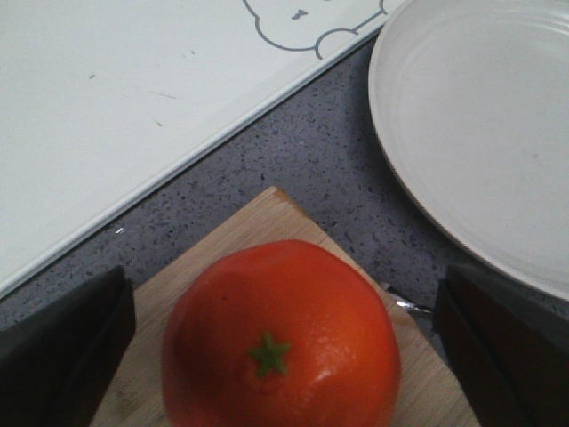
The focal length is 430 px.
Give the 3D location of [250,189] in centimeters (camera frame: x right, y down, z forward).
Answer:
(-1.7, -0.2, 21.0)

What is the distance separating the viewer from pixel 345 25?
260 millimetres

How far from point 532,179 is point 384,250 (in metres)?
0.085

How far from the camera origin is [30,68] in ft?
0.773

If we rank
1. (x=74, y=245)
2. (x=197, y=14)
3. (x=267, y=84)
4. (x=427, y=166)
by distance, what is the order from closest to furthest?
(x=74, y=245), (x=427, y=166), (x=267, y=84), (x=197, y=14)

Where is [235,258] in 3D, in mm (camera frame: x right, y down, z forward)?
(-15, 20, 133)

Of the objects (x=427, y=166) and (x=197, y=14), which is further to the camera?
(x=197, y=14)

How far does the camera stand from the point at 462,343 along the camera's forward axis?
9.5 cm

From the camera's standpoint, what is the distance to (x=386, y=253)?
0.198 m

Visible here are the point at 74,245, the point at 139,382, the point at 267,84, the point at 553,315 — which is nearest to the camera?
the point at 553,315

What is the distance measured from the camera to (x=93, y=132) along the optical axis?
219 millimetres

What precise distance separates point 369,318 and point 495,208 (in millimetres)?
120

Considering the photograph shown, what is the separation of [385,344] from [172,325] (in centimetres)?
6.0

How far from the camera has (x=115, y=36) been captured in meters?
0.250

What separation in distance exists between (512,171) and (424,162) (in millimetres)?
45

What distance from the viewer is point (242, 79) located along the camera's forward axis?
0.782 ft

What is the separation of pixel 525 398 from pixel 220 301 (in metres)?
0.073

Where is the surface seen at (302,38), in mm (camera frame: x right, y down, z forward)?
(10, -90, 254)

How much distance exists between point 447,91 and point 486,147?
0.038 m

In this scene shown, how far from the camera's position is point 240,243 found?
0.180 m

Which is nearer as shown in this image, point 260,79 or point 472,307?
point 472,307

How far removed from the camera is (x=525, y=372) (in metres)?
0.076

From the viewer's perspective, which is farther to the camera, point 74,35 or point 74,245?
point 74,35
